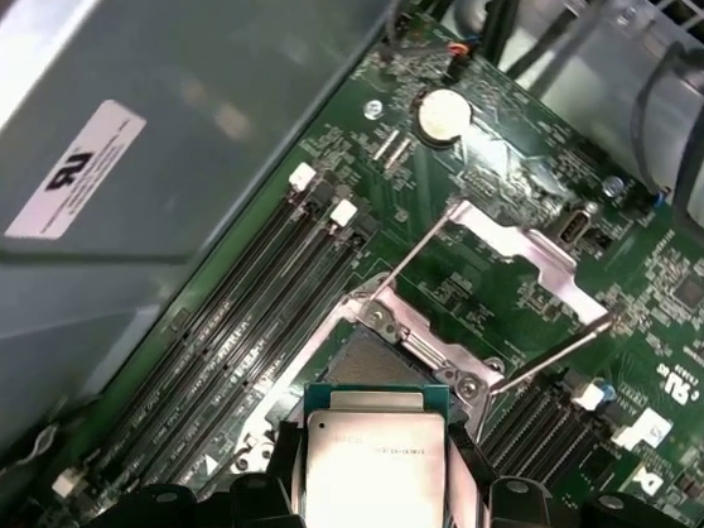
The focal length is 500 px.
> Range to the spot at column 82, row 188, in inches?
3.8 inches.
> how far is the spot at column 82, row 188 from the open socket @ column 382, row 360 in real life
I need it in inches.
5.2 inches.
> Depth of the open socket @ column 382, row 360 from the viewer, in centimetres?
19.9 centimetres.
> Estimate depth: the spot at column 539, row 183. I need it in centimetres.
20.3 centimetres.
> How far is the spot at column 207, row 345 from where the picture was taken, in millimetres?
202 millimetres.
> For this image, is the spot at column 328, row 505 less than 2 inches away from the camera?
No.
